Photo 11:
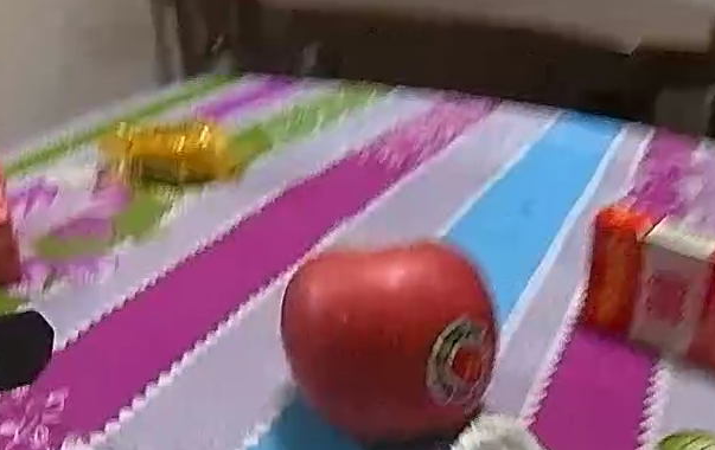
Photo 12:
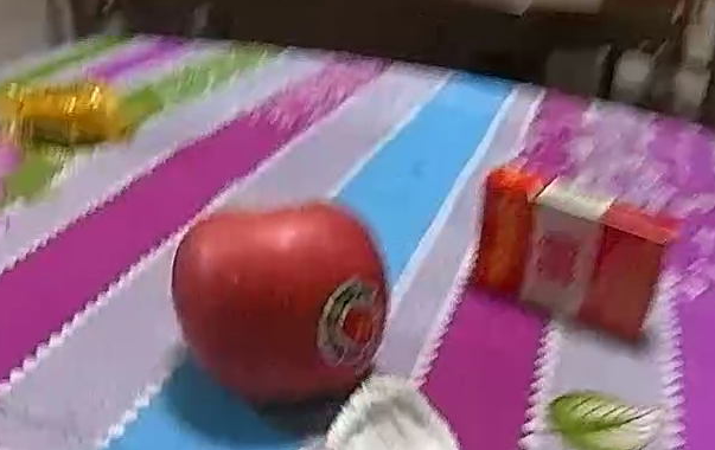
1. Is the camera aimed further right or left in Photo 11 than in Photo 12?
left
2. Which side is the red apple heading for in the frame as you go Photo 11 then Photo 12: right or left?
left
